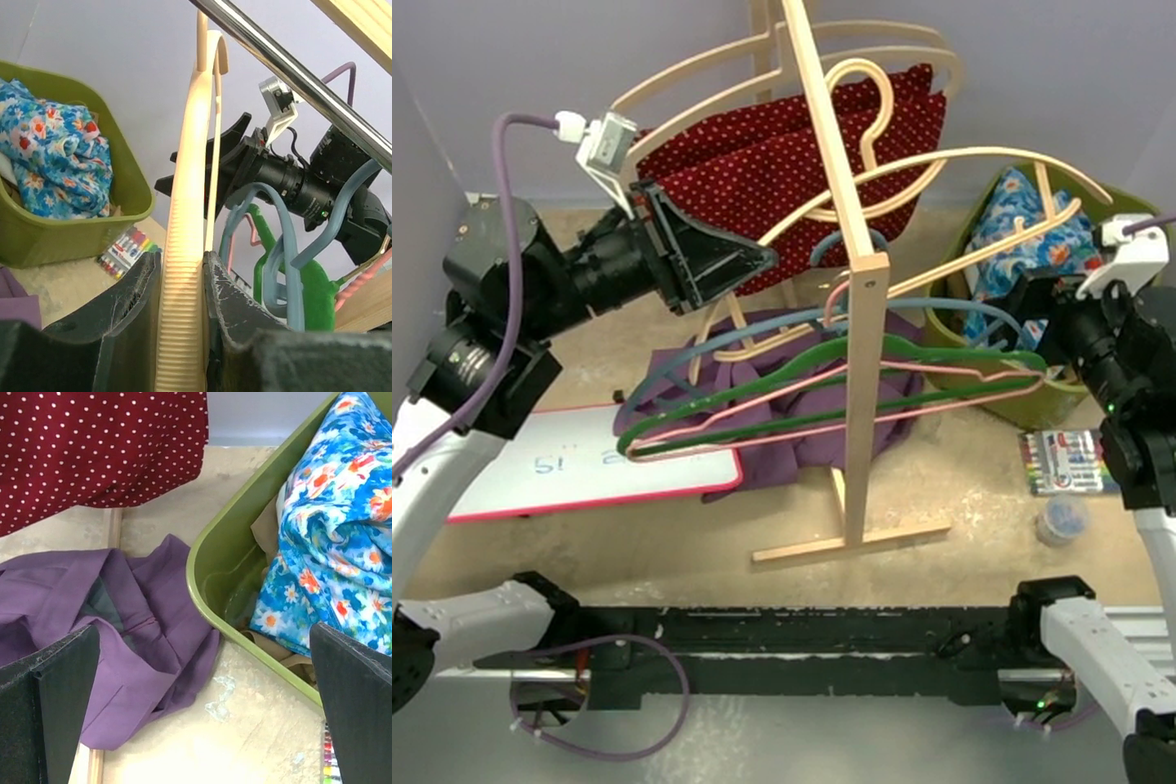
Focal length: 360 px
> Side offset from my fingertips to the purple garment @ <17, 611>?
left by 21.7cm
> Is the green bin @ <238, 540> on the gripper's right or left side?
right
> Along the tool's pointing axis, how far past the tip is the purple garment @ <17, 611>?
15.6cm
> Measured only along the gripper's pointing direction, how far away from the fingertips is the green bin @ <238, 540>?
23.4cm
